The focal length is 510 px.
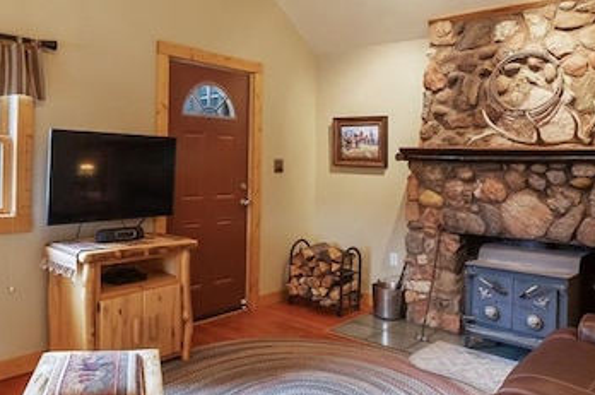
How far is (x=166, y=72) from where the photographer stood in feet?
11.8

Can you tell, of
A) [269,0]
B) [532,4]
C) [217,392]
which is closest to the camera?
[217,392]

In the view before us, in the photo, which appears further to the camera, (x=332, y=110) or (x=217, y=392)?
(x=332, y=110)

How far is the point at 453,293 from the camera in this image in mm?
4158

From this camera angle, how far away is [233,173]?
425 centimetres

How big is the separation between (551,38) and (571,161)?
88 centimetres

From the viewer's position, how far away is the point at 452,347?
3786mm

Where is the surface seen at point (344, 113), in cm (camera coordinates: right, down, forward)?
(43, -80, 483)

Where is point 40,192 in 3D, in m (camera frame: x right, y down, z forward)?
(-1.57, -0.03, 2.97)

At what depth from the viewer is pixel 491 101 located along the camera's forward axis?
390 centimetres

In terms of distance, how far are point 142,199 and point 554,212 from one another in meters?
2.79

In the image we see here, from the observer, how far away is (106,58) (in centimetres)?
323

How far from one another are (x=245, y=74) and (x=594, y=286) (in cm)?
302

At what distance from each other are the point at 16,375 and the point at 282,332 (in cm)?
183

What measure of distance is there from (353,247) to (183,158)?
1.87 metres

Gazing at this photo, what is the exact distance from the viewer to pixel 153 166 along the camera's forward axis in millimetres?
3334

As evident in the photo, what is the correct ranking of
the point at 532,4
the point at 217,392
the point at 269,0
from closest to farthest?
the point at 217,392, the point at 532,4, the point at 269,0

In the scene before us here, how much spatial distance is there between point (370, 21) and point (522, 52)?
1257 mm

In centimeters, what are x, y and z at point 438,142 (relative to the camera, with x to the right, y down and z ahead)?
(109, -44, 413)

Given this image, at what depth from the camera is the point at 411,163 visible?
4.28m

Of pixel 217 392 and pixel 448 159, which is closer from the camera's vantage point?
pixel 217 392

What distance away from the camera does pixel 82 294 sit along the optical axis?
9.11 ft

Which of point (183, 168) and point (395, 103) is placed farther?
point (395, 103)
